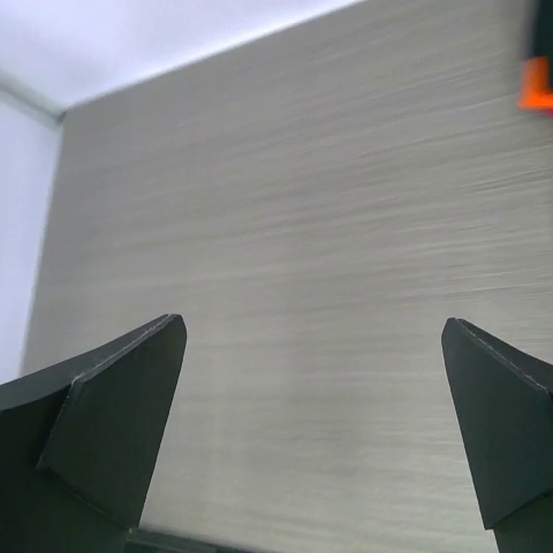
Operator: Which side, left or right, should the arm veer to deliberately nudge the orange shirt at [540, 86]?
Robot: right
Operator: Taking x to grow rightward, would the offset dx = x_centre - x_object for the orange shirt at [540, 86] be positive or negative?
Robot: negative
